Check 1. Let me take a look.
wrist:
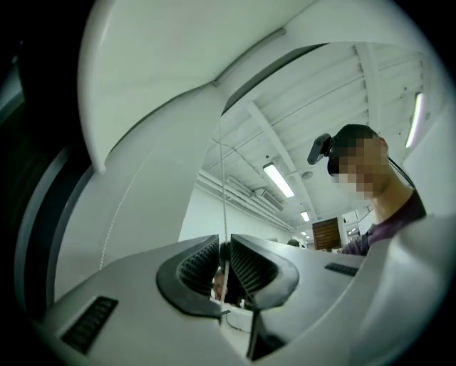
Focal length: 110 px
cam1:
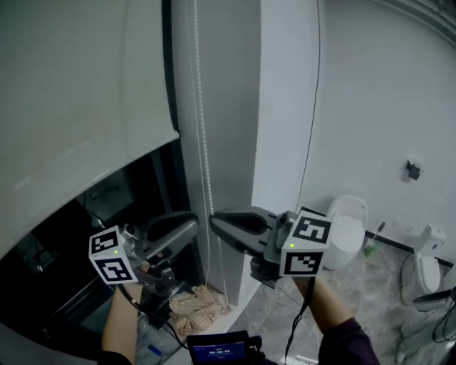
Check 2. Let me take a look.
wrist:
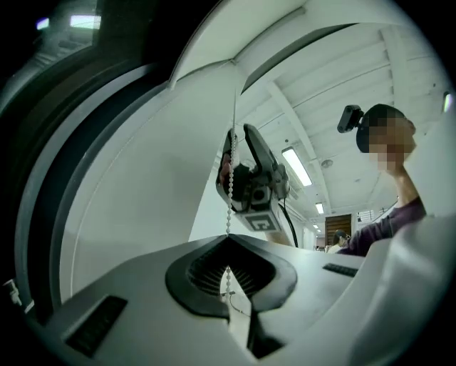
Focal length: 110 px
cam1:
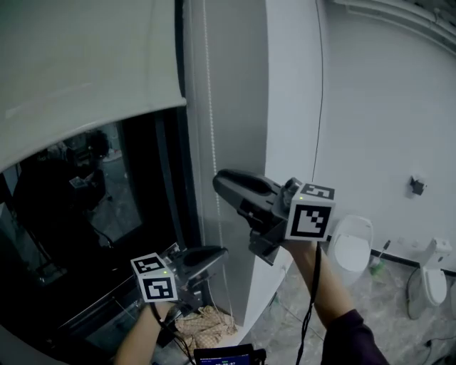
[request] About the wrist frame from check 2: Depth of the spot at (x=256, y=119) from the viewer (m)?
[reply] 1.41
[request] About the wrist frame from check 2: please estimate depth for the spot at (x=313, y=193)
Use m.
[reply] 2.54
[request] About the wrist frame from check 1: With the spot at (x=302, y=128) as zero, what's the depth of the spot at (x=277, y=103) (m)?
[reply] -0.19
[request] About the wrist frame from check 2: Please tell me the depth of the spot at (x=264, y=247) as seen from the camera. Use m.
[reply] 0.08
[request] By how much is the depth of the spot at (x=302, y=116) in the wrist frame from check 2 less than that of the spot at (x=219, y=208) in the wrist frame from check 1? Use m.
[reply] 1.11
